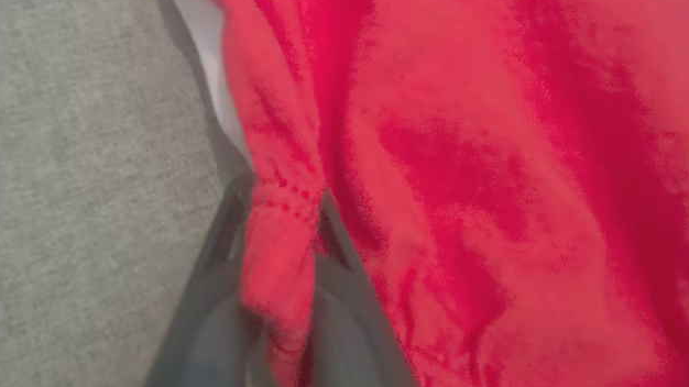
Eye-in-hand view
Question: From the point at (75, 346), how far is the garment at pixel (518, 58)? Reply in plain English.
Answer: They're about 11.2cm apart.

Question: Which is the closer of the two, the point at (141, 52) or the point at (75, 346)? Reply in plain English.
Answer: It's the point at (75, 346).

Question: Estimate the real-world distance between the point at (334, 277) and the point at (141, 52). Reply in plain English.
Answer: It's about 7.2cm.

Question: Given the point at (334, 277) and the garment at pixel (518, 58), return the one closer to the camera. Reply in plain English.
Answer: Should be the point at (334, 277).

Question: Please give distance of the point at (176, 73) from the point at (336, 94). Reply in plain English.
Answer: approx 3.7cm

Question: What's the distance from my viewpoint to the point at (176, 73)? Reply in plain English.
Answer: The point at (176, 73) sits about 11.8cm away.

Question: Roughly how far is the point at (320, 6) from the point at (654, 136) in the actual scene? Reply in plain English.
Answer: Roughly 7.7cm.

